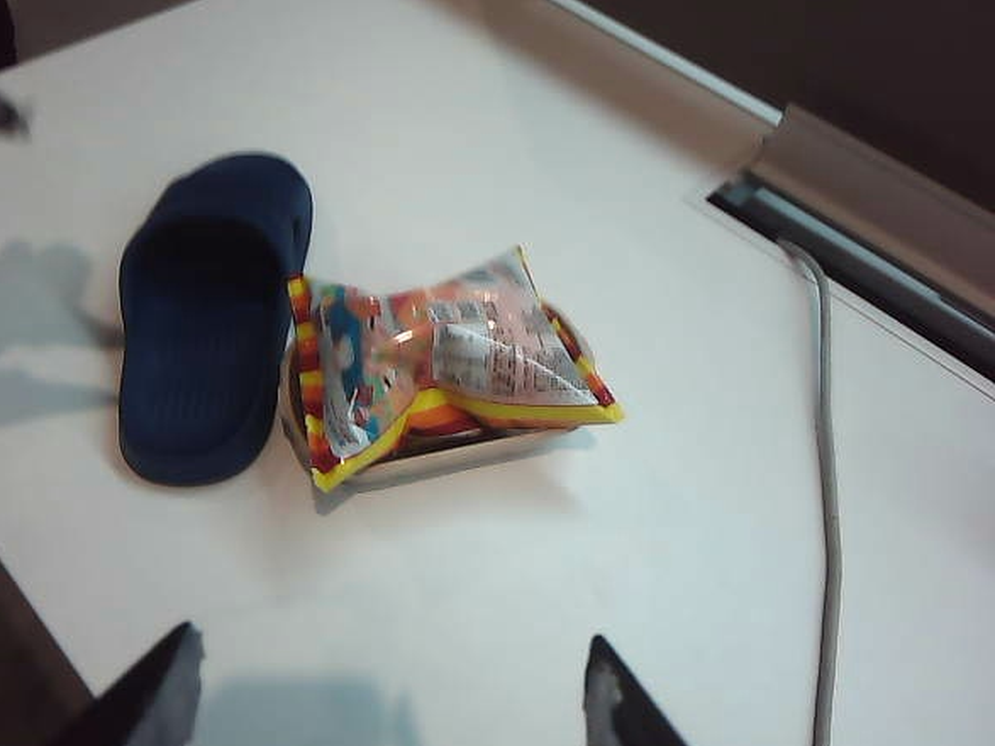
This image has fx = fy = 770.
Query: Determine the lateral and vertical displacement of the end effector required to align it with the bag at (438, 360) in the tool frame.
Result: Go 1.0 cm left and 14.1 cm down.
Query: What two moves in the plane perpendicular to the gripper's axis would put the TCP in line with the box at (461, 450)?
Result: Move 0.3 cm right and 19.6 cm down.
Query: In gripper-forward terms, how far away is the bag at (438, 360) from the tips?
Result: It's 28.8 cm.
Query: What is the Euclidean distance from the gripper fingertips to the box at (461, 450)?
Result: Looks like 34.2 cm.
